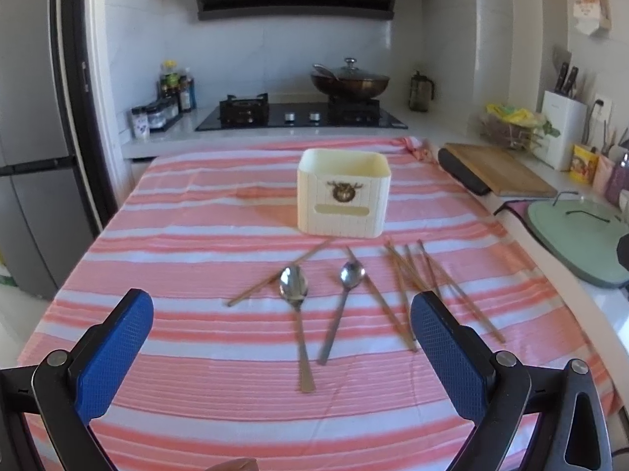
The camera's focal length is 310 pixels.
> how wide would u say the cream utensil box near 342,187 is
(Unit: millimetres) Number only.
157
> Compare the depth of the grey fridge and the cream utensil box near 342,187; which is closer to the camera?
cream utensil box
